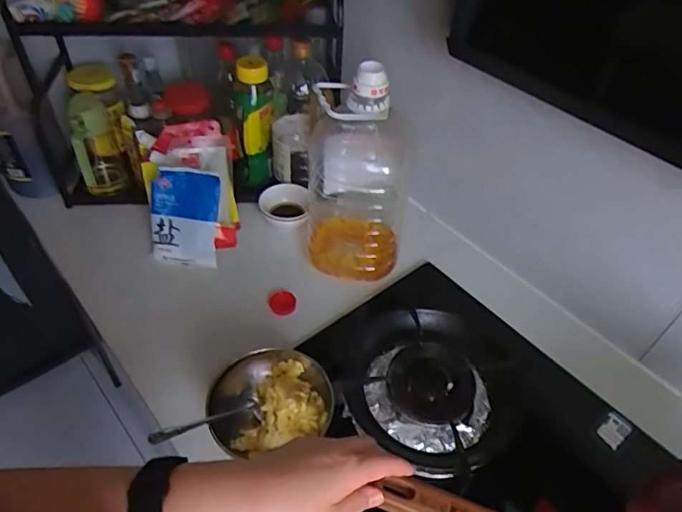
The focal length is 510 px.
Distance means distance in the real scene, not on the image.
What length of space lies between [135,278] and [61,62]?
0.459 metres

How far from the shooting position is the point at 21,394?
1.732 m

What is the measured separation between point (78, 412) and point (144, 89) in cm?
116.8

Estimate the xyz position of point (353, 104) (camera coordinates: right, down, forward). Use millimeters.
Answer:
(17, -202, 688)

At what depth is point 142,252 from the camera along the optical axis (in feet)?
3.601

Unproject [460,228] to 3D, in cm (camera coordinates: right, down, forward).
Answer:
(24.6, -5.7, 106.1)

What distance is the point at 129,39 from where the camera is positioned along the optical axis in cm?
85.0

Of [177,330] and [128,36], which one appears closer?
[128,36]

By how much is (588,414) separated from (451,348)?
0.200 metres

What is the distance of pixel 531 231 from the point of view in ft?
3.305

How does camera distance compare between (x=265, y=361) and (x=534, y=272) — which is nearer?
(x=265, y=361)

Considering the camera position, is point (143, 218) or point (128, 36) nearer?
point (128, 36)

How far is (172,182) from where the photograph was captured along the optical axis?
869mm

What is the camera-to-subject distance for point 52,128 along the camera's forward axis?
3.189 feet

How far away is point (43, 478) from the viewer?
1.235ft

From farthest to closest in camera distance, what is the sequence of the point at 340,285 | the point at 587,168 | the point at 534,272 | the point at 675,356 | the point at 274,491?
the point at 340,285 → the point at 534,272 → the point at 587,168 → the point at 675,356 → the point at 274,491

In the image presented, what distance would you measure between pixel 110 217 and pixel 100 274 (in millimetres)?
171

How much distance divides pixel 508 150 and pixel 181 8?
2.104 ft

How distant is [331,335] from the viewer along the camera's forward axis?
0.785 m

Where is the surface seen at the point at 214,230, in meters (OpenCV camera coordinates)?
(-0.221, -0.044, 0.899)

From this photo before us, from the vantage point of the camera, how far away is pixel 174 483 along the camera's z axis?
1.221 feet

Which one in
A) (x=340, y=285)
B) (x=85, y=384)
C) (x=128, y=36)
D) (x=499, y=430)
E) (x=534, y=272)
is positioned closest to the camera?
(x=499, y=430)

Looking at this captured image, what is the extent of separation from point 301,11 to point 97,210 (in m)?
0.554
